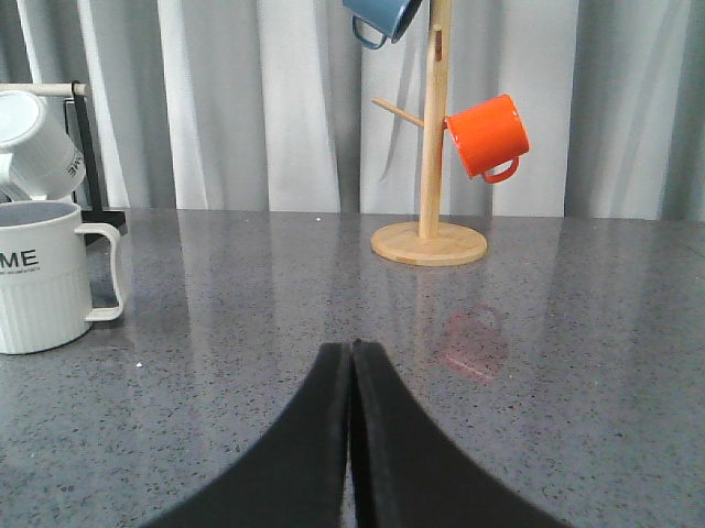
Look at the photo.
Estimate how far from the lens the spot at pixel <691, 151> is. Report lengths in cm. 73.2 centimeters
Report the depth value at the spot at pixel <441, 304>. Report lengths in cm. 47.8 centimeters
Let me know the depth of the spot at pixel <550, 385>. Report lengths in cm. 35.6 centimeters
closest to cam between the spot at pixel <162, 457> and the spot at pixel <288, 134>? the spot at pixel <162, 457>
How far is the spot at pixel <565, 425> from me, looking through this camera (cm)? 31.7 centimeters
Report the point-to-point distance between the spot at pixel <697, 406> and the spot at pixel <550, 385>. Report lengths in cm. 8.5 centimeters
